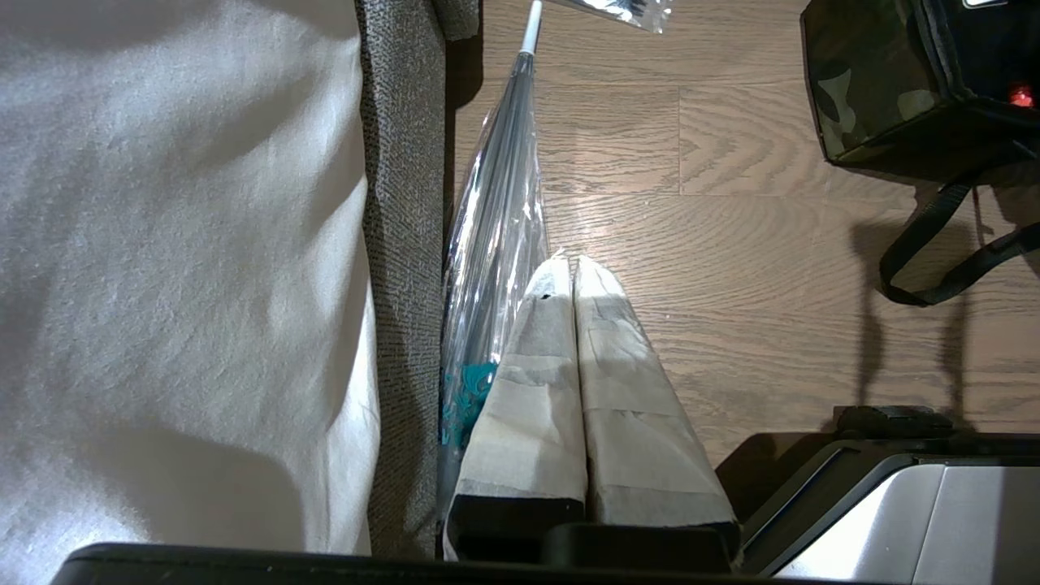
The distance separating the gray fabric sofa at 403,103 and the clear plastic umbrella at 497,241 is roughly 24cm.
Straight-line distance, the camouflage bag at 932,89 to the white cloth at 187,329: 59cm.
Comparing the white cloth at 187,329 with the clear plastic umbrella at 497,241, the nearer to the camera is the white cloth.
